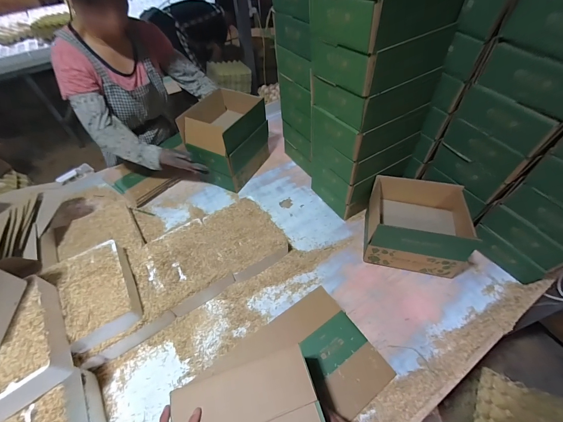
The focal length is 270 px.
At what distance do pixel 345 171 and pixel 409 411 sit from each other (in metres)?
0.594

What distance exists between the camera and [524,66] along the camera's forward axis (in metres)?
0.535

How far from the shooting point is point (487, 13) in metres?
0.549

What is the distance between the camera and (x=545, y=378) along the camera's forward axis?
4.312ft

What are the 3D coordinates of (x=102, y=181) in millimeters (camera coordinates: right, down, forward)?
(-734, -119, 1126)

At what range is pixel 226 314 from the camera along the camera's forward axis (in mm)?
765

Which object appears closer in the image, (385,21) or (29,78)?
(385,21)

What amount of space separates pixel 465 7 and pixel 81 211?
131.0cm

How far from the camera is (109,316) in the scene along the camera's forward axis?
634 millimetres

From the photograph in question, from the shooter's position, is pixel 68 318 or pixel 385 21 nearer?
pixel 385 21

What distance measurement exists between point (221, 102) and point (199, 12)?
1382mm

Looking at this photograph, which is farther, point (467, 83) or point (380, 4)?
point (467, 83)

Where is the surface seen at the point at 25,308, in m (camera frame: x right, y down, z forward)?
(-0.530, 0.201, 0.567)

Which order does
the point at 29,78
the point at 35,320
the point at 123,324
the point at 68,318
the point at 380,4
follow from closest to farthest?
1. the point at 380,4
2. the point at 35,320
3. the point at 68,318
4. the point at 123,324
5. the point at 29,78

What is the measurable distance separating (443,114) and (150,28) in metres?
0.999

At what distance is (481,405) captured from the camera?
103.6 centimetres

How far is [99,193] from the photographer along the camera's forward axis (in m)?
1.089

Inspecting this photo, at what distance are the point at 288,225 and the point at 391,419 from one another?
572 mm

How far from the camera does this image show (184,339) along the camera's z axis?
72.8cm

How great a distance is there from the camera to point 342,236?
2.946ft

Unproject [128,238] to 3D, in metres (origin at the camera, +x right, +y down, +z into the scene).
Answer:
(-0.480, 0.085, 0.858)

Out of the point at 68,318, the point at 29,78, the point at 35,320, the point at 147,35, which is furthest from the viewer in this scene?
the point at 29,78

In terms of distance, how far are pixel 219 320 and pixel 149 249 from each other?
11.94 inches
